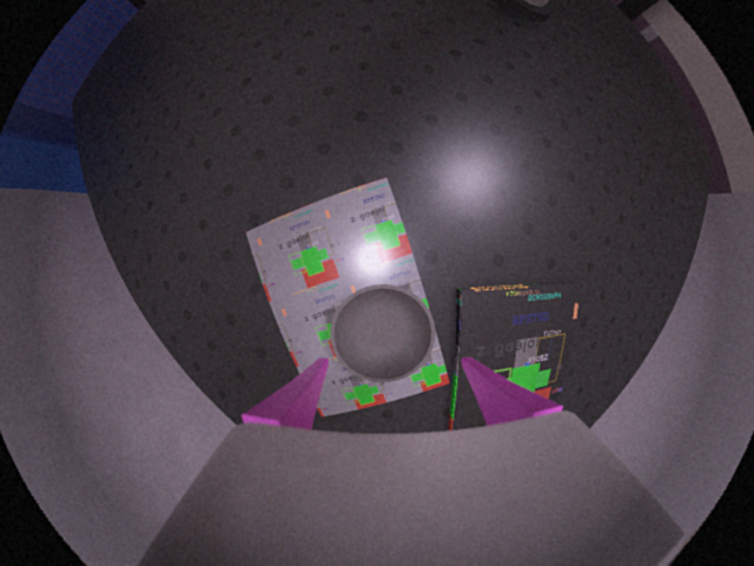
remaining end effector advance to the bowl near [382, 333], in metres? 0.072m.
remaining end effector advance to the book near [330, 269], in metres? 0.077m.
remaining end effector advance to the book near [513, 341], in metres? 0.074m.
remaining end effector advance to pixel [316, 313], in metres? 0.077m.
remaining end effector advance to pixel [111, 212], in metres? 0.088m.
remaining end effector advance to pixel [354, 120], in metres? 0.089m.
